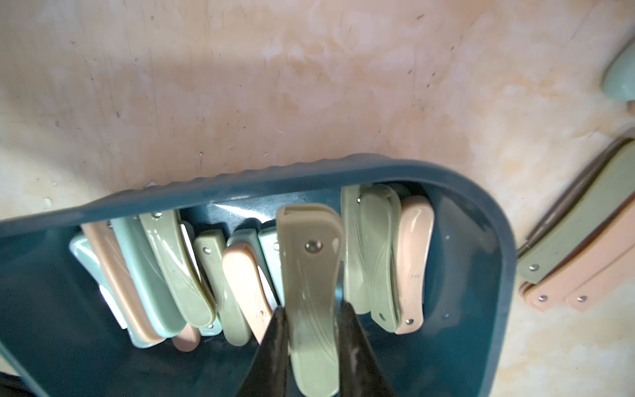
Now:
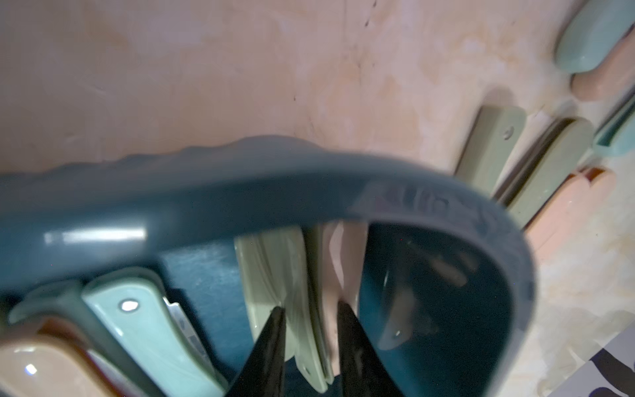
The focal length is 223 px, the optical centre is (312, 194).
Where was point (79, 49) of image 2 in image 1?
[278, 113]
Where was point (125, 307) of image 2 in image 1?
[275, 246]
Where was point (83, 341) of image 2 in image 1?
[258, 259]
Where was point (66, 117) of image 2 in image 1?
[266, 144]
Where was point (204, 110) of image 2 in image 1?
[328, 139]
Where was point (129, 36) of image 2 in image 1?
[299, 106]
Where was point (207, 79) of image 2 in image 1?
[332, 123]
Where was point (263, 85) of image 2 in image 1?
[361, 125]
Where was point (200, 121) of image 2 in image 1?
[325, 145]
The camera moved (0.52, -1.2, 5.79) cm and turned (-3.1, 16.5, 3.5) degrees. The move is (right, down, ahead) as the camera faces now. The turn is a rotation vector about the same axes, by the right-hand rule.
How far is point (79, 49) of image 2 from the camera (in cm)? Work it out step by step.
Same point in image 1: (278, 113)
Lens distortion: small, but non-square pixels can throw off triangulation
Depth ≈ 6.2 cm
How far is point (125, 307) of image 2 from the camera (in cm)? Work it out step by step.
Same point in image 1: (275, 246)
Lens distortion: small, but non-square pixels can throw off triangulation
Depth ≈ 8.3 cm
